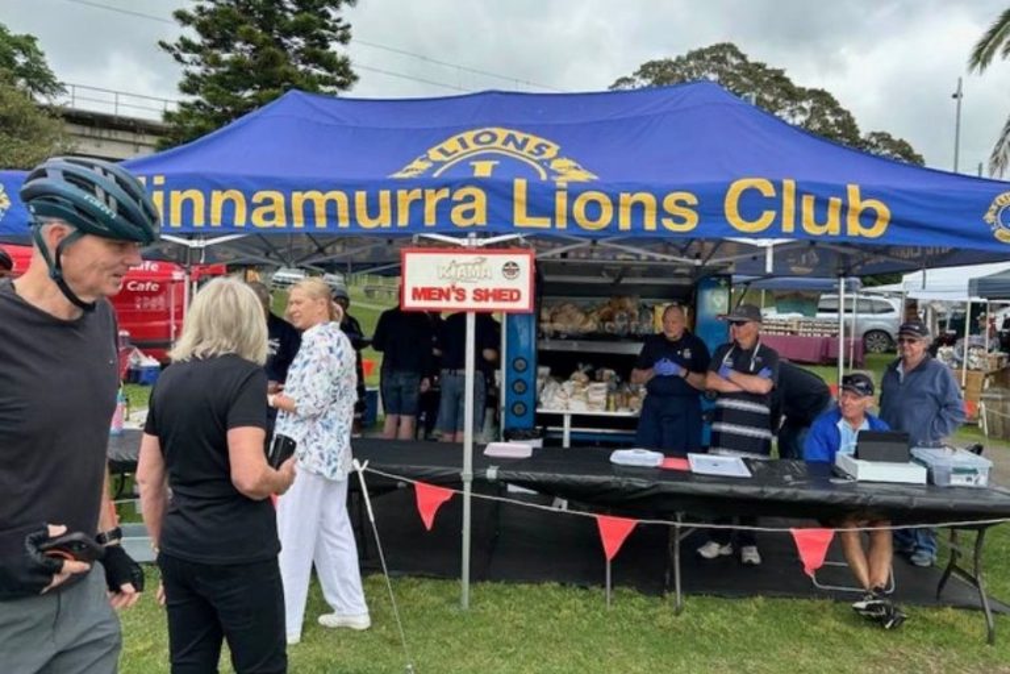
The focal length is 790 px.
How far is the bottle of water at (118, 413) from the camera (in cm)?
509.0
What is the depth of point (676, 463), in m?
4.512
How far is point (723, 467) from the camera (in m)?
4.434
